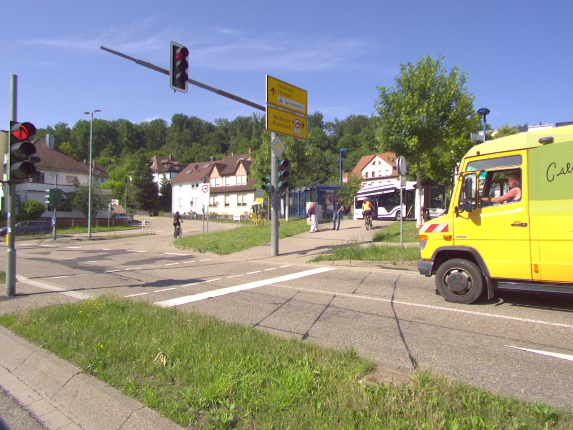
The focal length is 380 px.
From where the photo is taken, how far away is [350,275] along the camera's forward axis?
32.6 feet

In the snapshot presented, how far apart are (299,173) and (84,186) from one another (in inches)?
1541

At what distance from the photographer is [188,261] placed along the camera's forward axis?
14.4 meters

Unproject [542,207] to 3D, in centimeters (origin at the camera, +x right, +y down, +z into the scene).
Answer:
(373, -11, 564)

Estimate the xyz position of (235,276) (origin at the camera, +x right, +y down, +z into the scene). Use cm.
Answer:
(-139, 163, 1029)

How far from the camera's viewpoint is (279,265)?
12.4 metres

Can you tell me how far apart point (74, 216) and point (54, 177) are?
6.75 metres

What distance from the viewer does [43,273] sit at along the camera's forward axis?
37.7 feet

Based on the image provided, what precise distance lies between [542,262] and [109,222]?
5223 cm

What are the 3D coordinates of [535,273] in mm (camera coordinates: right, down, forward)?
(3672, 842, 5710)

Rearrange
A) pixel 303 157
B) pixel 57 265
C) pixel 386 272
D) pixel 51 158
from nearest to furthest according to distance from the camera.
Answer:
pixel 386 272 < pixel 57 265 < pixel 303 157 < pixel 51 158

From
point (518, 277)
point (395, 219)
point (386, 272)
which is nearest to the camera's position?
point (518, 277)

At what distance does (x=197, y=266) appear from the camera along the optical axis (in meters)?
12.9

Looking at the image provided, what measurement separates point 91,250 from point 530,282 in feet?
72.2

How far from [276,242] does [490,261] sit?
1326 cm

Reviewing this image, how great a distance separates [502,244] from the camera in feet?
19.5

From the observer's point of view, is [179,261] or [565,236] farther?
[179,261]

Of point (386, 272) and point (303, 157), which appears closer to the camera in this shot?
point (386, 272)

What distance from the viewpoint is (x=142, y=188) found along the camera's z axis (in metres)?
78.7

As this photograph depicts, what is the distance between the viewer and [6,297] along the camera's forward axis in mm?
7195

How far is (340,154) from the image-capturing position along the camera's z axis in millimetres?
28237

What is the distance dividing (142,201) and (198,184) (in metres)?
18.5

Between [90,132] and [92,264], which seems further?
[90,132]
